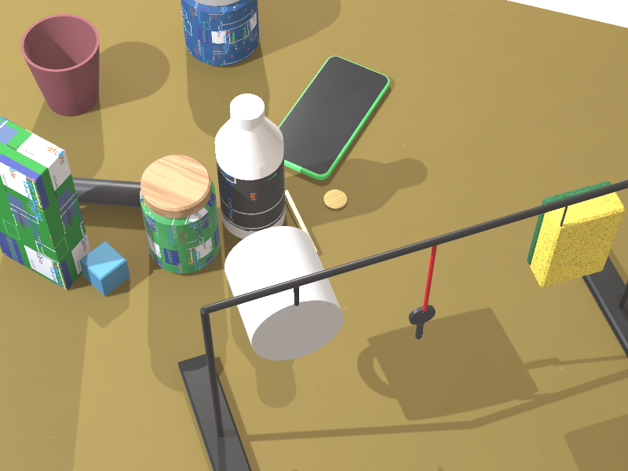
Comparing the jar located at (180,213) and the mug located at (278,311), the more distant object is the jar.
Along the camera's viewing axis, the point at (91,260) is 1.14 m out.
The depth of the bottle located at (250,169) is 1.10 m.
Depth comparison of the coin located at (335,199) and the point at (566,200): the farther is the coin located at (335,199).
